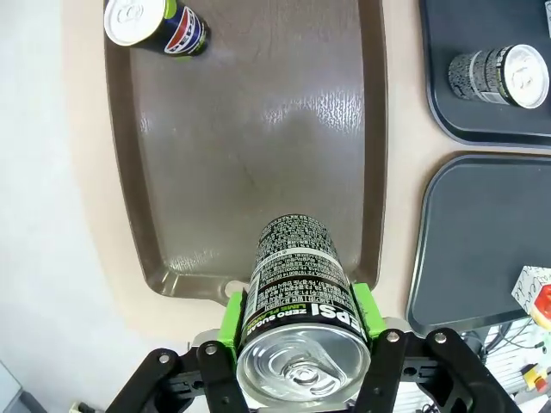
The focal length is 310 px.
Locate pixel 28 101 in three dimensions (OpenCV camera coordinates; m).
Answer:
(-0.343, -0.153, 0.317)

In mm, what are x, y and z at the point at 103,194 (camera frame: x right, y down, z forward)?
(-220, -22, 360)

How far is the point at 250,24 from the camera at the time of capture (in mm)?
275

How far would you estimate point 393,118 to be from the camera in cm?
30.4

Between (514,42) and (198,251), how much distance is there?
0.469 meters

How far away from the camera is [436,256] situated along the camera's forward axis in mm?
358

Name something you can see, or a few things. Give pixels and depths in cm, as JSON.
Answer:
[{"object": "can", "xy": [297, 259], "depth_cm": 15.3}]

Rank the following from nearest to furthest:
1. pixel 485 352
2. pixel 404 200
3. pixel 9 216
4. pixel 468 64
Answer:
pixel 468 64 → pixel 404 200 → pixel 9 216 → pixel 485 352

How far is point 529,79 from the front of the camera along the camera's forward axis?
17.1cm

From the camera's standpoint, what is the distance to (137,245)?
35.5 centimetres

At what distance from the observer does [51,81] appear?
306mm

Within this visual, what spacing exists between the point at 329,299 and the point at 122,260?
1.187 ft

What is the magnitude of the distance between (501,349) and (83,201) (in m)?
0.975

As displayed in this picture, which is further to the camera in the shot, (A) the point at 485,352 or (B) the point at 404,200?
(A) the point at 485,352

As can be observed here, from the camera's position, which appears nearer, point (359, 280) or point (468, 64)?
point (468, 64)

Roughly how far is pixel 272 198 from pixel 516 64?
27.5 centimetres

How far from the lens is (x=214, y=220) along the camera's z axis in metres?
0.359

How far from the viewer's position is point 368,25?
263mm
